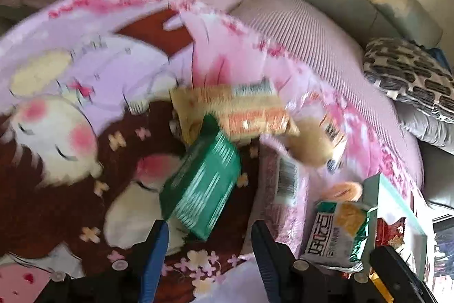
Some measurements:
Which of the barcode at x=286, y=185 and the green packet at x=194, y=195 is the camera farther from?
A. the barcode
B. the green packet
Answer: A. the barcode
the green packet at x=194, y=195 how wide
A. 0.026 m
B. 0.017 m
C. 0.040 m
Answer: C. 0.040 m
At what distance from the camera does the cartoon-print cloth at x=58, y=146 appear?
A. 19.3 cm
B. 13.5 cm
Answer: B. 13.5 cm
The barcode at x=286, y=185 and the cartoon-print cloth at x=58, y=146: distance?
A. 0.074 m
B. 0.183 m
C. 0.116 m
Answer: B. 0.183 m
